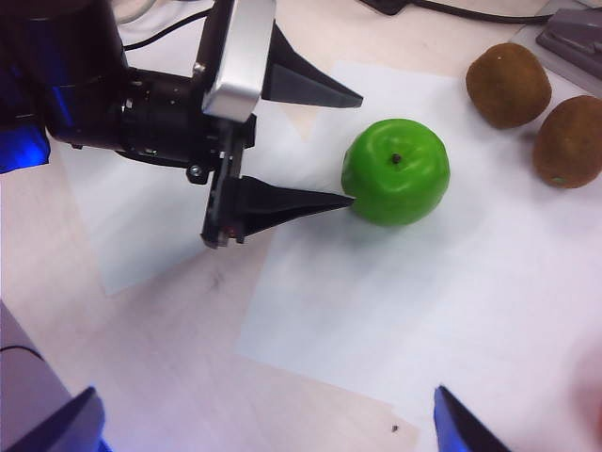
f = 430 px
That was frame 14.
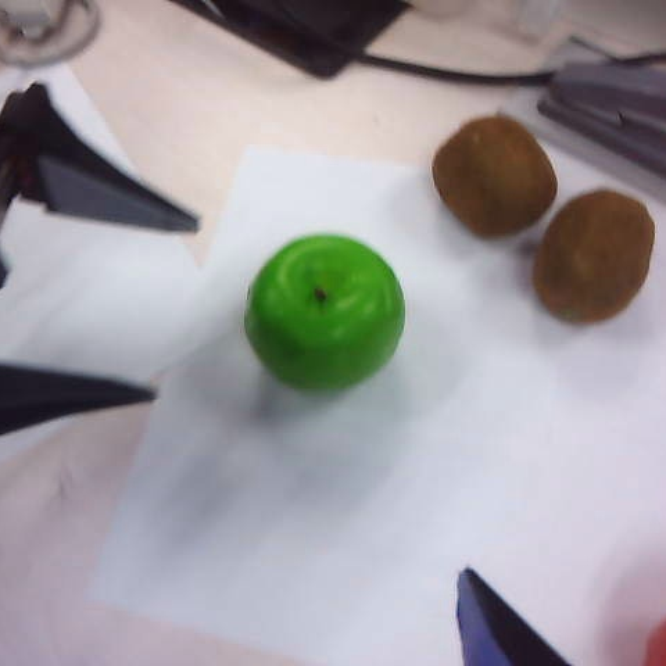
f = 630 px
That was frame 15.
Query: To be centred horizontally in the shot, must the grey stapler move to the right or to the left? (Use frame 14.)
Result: Left
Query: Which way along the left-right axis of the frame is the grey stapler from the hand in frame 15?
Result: Right
